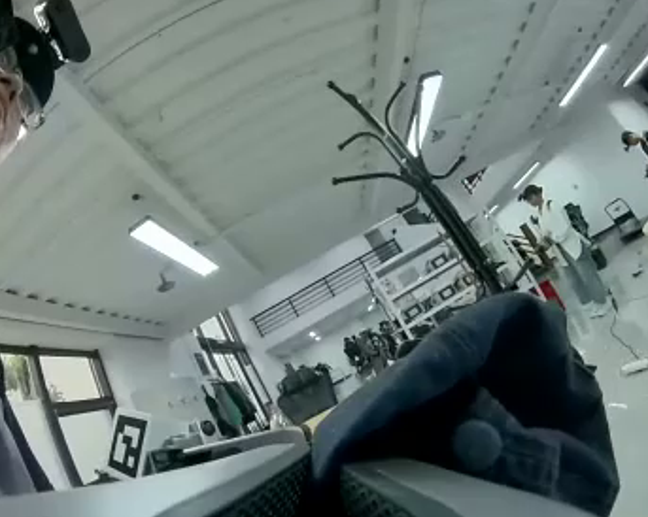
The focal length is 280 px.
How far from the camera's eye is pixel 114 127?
136.2 centimetres

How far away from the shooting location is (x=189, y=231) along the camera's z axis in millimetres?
2734

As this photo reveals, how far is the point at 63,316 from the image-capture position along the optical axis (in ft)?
7.553

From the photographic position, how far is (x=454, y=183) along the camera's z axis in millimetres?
4532

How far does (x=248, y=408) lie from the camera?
13.757 ft

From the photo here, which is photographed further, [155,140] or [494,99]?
[494,99]

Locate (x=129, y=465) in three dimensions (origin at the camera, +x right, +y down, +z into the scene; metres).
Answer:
(-0.172, 0.173, 0.178)

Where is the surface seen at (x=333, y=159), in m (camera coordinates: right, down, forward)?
(0.100, -1.061, 3.044)

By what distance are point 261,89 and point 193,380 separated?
11.553ft

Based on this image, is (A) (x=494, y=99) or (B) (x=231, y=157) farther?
(A) (x=494, y=99)

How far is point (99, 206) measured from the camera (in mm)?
1865

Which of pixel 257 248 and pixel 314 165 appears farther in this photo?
pixel 257 248

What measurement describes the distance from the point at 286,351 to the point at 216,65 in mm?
4216

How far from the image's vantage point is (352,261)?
4.917m

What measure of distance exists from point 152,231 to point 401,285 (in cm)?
293.6

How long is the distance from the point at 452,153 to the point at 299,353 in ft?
13.485

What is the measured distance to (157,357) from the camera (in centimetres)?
377.3

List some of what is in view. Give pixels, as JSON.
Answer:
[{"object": "cap", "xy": [516, 385]}]
